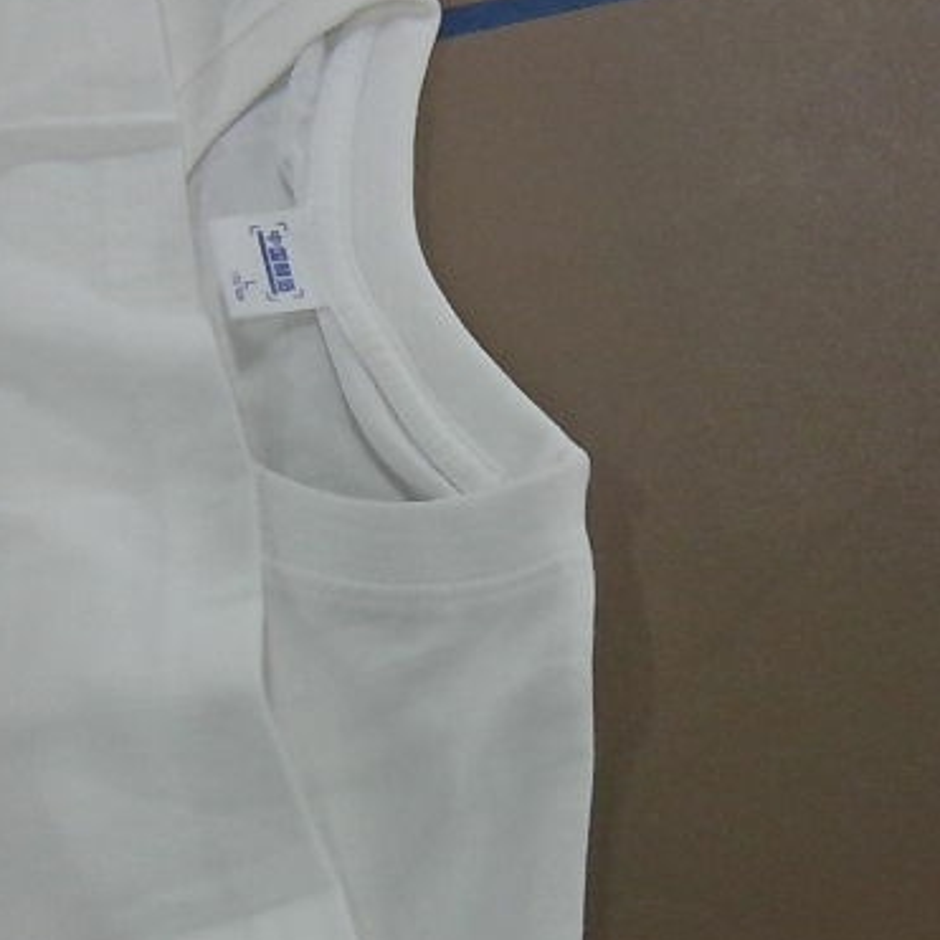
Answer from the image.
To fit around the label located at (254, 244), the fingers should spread 2.3 centimeters.
